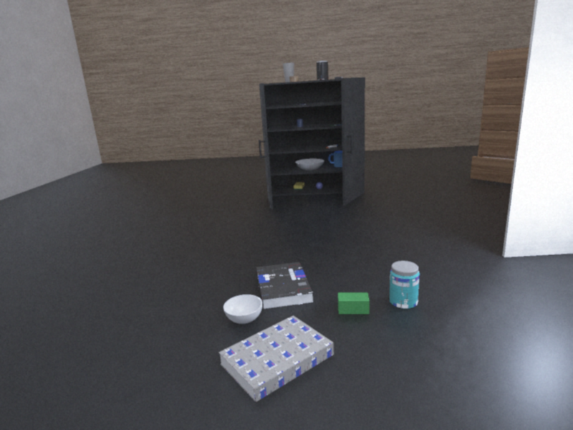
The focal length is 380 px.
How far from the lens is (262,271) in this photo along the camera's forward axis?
53.63 inches

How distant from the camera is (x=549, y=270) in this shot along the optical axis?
51.84 inches

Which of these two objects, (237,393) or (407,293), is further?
(407,293)

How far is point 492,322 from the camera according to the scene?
3.472 ft

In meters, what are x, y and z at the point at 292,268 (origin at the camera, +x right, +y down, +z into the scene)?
(0.022, 0.191, 1.375)

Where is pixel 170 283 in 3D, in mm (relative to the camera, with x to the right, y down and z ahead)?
(-423, 249, 1394)

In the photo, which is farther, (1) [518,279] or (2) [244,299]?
(1) [518,279]

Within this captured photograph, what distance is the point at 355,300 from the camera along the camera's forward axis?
112.5 centimetres

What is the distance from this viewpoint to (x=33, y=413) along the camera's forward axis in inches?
33.34

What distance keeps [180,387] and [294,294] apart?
436mm

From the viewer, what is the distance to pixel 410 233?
5.590 ft

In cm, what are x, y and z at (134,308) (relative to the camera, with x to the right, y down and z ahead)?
(-49.4, 30.3, 124.3)

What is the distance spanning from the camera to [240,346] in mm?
970

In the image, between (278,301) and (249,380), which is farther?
(278,301)

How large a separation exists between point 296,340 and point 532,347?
587mm

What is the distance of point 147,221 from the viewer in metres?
2.11

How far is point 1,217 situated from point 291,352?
2279 millimetres

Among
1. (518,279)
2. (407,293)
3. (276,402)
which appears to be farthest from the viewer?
(518,279)

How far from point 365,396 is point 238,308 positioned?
0.48 meters

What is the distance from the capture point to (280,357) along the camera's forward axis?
0.92m

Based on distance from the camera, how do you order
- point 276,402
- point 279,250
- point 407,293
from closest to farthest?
point 276,402 < point 407,293 < point 279,250

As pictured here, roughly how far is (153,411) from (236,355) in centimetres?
21.4

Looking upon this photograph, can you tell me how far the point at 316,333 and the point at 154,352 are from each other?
43.6cm
